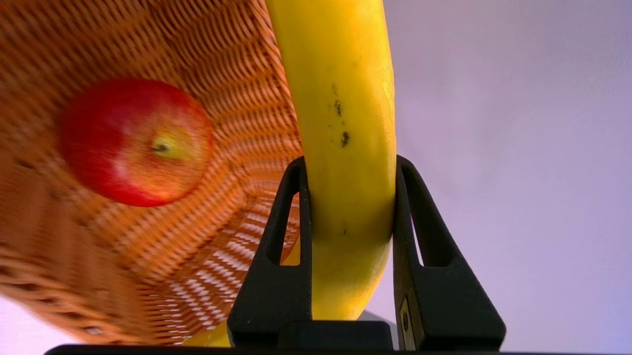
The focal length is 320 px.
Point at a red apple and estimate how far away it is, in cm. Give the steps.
Pixel: (135, 140)
Edges: (106, 197), (163, 83)
Size in pixels = √((163 − 106)² + (197 − 83)²) = 127 px
Actual size ≈ 6.9 cm
Depth = focal length × actual size ÷ size in pixels = 320 × 6.9 ÷ 127 = 17.4 cm
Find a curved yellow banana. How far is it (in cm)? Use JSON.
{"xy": [346, 128], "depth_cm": 9.2}
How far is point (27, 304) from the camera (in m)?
0.137
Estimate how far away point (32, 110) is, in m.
0.186
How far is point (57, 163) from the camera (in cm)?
19.7
